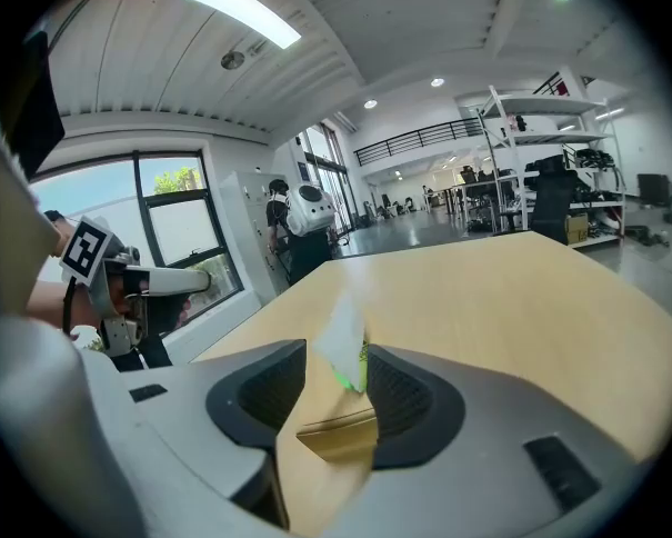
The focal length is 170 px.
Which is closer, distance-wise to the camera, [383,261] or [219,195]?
[383,261]

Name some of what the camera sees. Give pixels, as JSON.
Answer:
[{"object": "window", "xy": [169, 207]}, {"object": "tissue", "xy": [343, 331]}]

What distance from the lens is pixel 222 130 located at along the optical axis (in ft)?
5.381

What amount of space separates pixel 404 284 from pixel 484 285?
7.96 inches

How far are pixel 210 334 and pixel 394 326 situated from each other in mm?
2143

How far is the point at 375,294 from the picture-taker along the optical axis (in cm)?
44.4

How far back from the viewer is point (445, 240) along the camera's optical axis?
2115 mm

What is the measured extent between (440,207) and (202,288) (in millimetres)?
5537

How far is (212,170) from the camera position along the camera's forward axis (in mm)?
1719

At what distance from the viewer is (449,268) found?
0.439 meters

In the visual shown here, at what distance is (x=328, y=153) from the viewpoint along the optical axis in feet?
14.565

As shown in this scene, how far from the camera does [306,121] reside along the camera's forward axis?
205.7 centimetres

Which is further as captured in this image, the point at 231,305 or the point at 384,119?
the point at 384,119

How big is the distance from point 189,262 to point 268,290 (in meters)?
1.071

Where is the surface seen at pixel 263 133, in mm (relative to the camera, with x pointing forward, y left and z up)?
(2255, 1236, 2281)

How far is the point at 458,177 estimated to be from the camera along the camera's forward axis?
3.970m

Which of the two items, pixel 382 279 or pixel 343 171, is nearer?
pixel 382 279

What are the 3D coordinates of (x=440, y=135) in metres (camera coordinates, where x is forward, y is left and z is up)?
(3.469, -2.923, 3.732)
